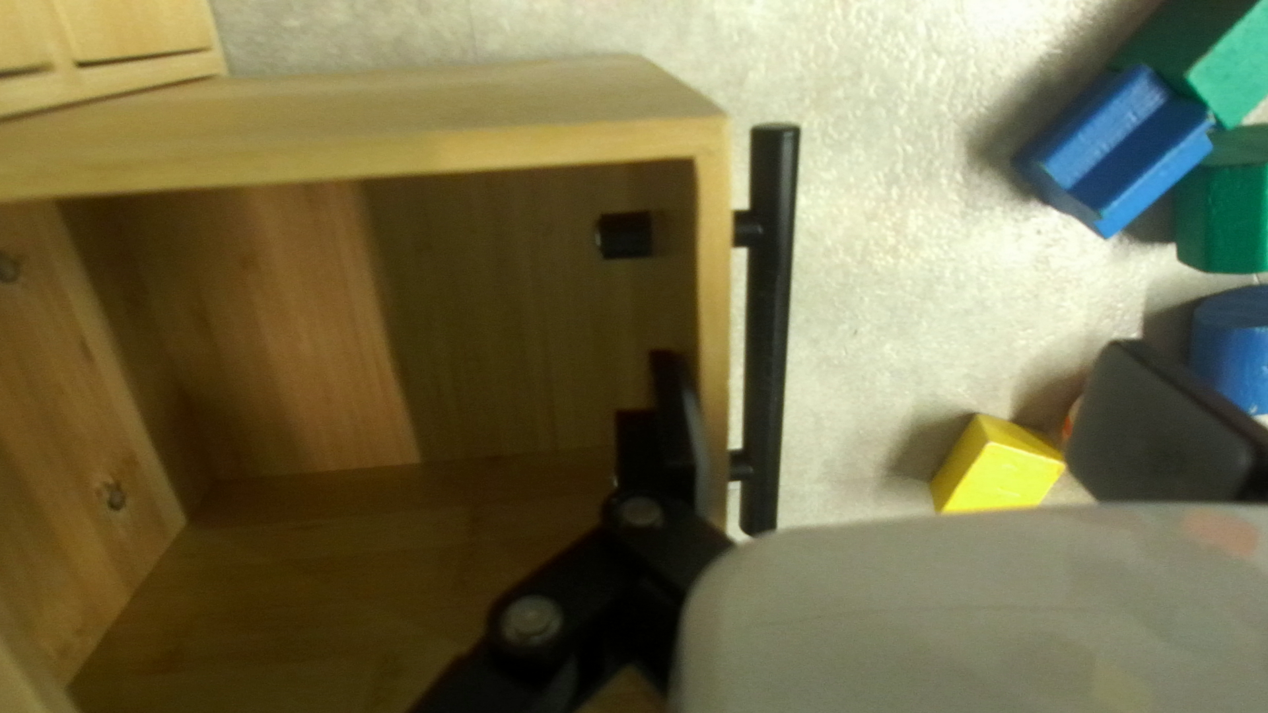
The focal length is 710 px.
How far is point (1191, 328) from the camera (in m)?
0.290
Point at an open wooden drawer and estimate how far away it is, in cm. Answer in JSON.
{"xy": [713, 310], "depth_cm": 12.4}
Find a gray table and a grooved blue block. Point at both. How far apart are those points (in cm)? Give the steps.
Gray table: pixel (885, 264), depth ~ 27.3 cm
Grooved blue block: pixel (1116, 145), depth ~ 22.6 cm
Gap across the image ~ 6.5 cm
Depth gap = 27.3 - 22.6 = 4.7 cm
Distance = sqrt(gap across the image**2 + depth gap**2) = sqrt(6.5**2 + 4.7**2) = 8.0 cm
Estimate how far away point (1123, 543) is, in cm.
7.8
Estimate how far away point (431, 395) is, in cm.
28.0
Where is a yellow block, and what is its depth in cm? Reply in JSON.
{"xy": [993, 465], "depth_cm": 28.4}
